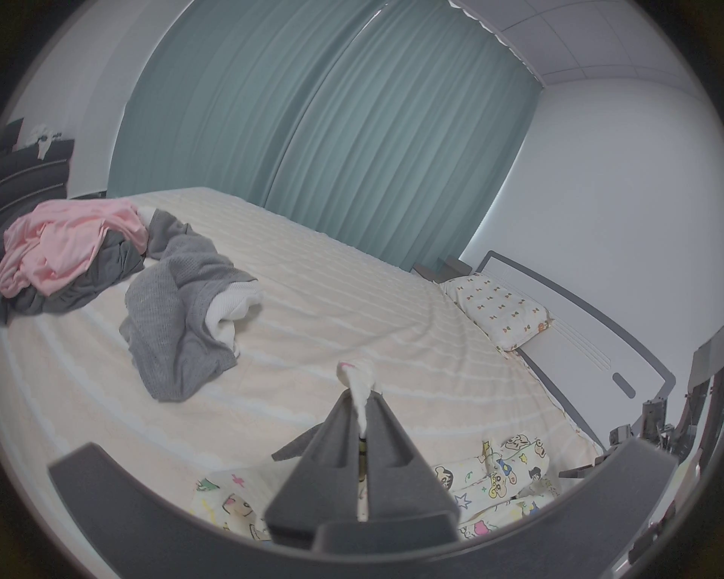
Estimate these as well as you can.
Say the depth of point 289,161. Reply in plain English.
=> The z-distance from the camera to point 289,161 is 44.7 in.
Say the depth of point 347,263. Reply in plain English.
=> The z-distance from the camera to point 347,263 is 32.9 in.
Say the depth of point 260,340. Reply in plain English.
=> The z-distance from the camera to point 260,340 is 10.9 in.
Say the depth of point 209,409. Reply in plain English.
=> The z-distance from the camera to point 209,409 is 6.1 in.
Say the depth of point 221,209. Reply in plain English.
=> The z-distance from the camera to point 221,209 is 27.7 in.
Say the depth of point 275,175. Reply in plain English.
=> The z-distance from the camera to point 275,175 is 45.8 in.
